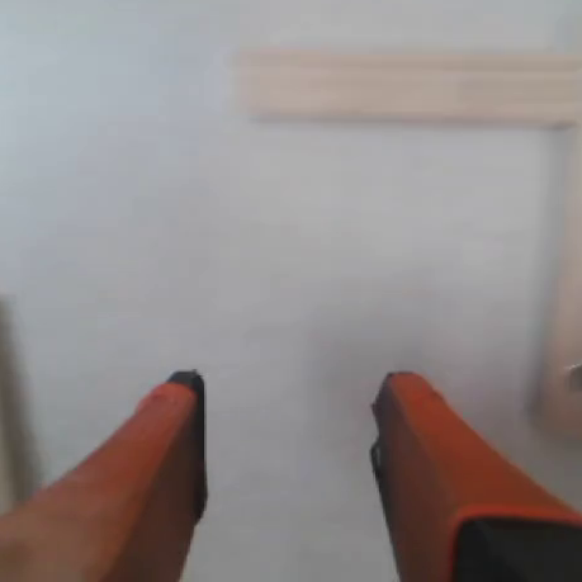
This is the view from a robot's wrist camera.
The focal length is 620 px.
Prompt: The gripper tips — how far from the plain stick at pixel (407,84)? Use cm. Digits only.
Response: 8.4

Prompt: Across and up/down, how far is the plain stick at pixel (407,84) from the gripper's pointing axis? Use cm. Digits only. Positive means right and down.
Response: [2.8, -5.7]

